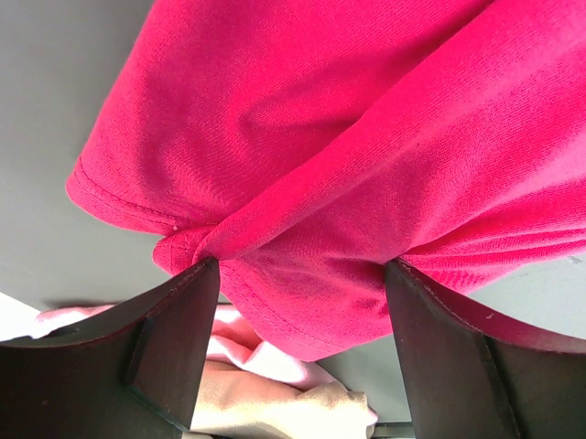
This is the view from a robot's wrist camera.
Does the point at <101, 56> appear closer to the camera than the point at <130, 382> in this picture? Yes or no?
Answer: no
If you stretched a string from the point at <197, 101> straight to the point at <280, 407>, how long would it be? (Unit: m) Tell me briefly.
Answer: Around 0.170 metres.
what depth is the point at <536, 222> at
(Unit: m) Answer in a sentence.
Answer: It's about 0.112 metres away.
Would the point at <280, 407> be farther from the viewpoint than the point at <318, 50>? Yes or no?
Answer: yes
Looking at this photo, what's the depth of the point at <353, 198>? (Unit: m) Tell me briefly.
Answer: 0.118 metres, roughly.
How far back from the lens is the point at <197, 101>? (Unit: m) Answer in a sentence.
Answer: The camera is 0.107 metres from the point at <197, 101>.
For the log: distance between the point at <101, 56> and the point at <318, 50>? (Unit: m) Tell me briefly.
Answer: Approximately 0.068 metres.
